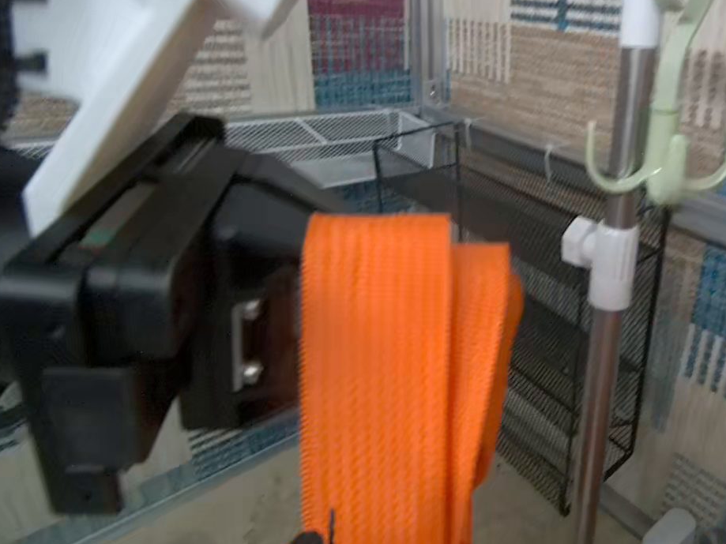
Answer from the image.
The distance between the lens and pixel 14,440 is 68 cm.
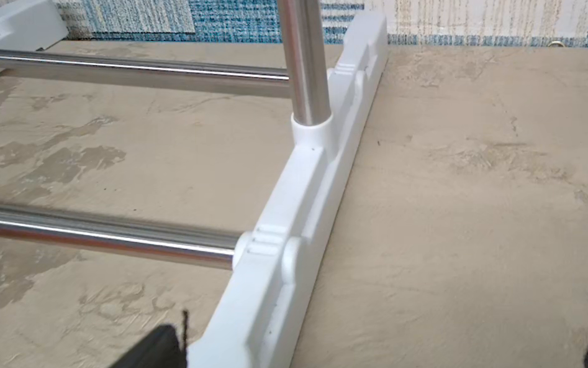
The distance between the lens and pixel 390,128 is 34 cm.
